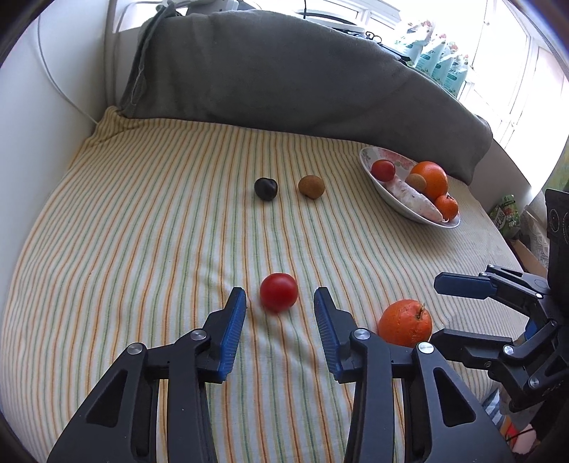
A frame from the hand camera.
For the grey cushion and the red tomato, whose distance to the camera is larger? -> grey cushion
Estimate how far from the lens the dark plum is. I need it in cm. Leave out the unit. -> 20.6
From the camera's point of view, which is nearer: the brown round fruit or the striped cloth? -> striped cloth
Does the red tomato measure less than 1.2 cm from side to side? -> No
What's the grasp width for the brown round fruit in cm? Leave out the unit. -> 2.8
